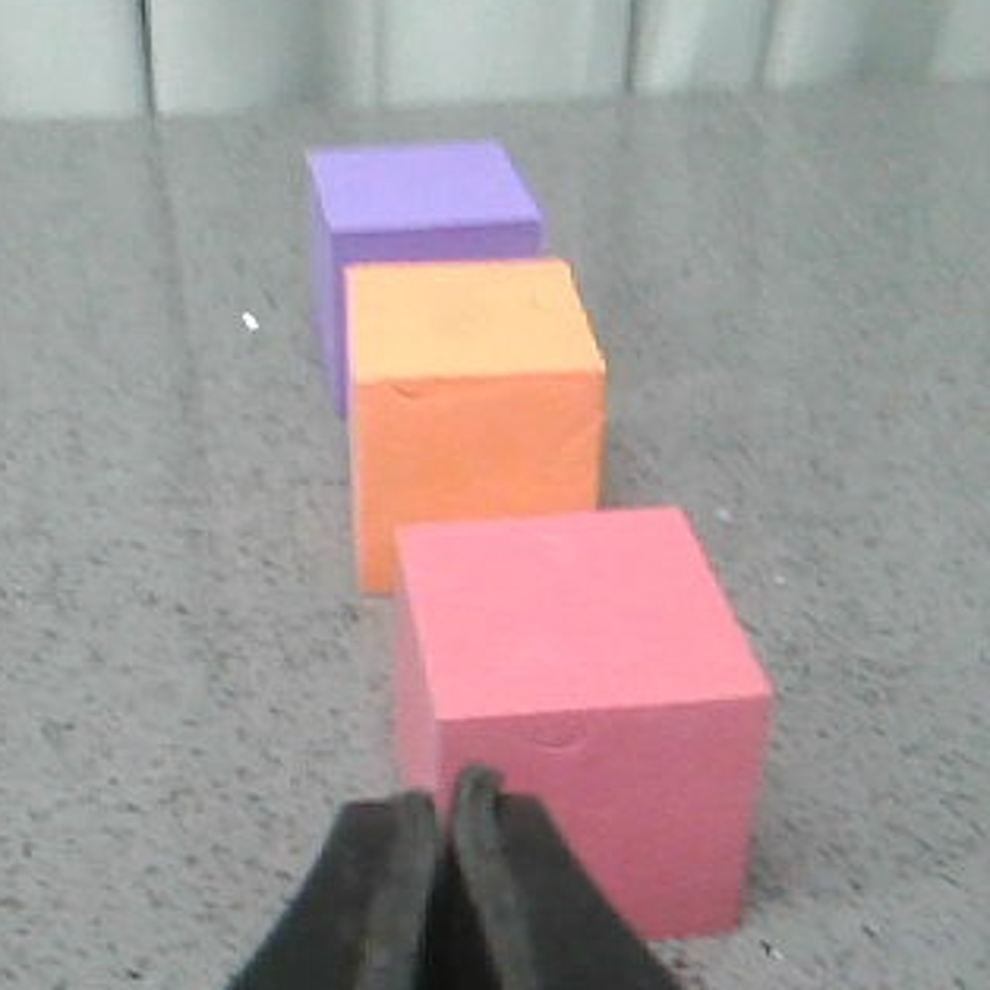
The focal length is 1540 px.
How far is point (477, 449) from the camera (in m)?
0.37
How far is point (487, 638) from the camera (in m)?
0.28
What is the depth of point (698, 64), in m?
0.70
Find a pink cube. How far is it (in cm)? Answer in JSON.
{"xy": [572, 651], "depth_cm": 27.8}
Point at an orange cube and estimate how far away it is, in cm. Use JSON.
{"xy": [474, 357], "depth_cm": 36.5}
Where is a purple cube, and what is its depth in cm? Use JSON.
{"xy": [389, 203], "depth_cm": 44.6}
